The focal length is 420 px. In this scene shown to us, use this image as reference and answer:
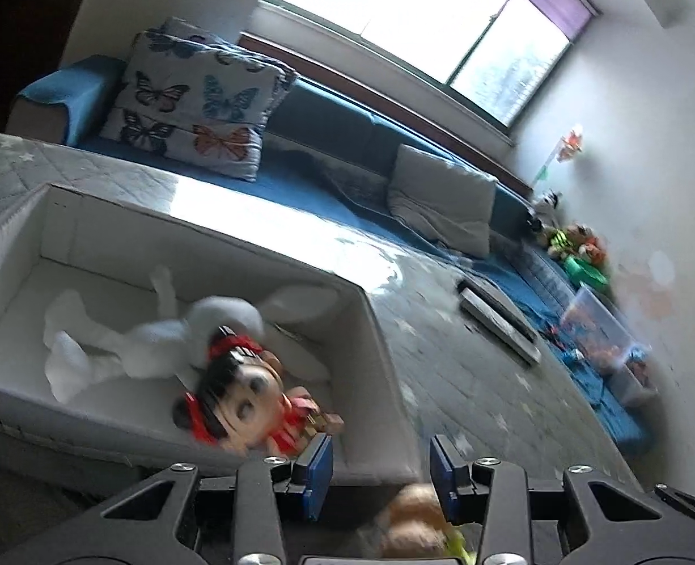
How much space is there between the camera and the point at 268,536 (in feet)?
0.216

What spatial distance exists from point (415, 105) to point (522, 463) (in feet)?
8.407

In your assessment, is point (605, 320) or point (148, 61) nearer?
point (148, 61)

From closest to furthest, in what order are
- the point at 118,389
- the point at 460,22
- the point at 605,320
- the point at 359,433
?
the point at 118,389, the point at 359,433, the point at 605,320, the point at 460,22

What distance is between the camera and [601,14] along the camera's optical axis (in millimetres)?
2339

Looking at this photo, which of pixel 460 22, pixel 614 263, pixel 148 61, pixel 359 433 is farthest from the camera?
pixel 460 22

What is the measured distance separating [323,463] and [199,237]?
0.237 meters

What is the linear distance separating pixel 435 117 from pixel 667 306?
183.5 cm

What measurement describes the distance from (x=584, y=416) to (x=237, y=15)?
190.5cm

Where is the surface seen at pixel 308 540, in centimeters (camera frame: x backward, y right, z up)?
(-22.0, -2.7, -15.4)

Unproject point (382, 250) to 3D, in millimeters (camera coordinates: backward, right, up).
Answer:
(-650, 54, 50)

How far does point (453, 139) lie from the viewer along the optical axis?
7.849ft

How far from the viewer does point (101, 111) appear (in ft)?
3.931

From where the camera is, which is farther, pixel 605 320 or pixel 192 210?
pixel 605 320

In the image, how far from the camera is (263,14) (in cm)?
201.0

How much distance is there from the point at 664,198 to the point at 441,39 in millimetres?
1733

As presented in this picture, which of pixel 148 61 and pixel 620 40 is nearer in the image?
pixel 148 61

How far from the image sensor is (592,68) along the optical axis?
2.352 meters

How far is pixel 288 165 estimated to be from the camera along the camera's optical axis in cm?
178.3

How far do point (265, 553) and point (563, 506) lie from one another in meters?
0.068

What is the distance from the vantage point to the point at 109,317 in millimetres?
279

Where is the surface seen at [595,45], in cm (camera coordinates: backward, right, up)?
(-235.6, 173.5, 183.4)

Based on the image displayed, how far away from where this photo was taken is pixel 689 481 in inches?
50.89
